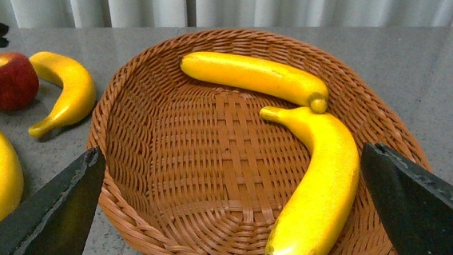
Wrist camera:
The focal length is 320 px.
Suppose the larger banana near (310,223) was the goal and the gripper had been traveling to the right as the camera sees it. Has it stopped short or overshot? Stopped short.
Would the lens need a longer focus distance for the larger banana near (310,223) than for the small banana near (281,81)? No.
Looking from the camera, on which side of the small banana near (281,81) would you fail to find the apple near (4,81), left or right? Right.
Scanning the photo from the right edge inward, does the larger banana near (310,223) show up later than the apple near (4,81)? No.
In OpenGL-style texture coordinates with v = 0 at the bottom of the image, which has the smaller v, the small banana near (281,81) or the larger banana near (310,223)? The larger banana.
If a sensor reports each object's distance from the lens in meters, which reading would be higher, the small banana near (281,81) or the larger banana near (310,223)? The small banana.
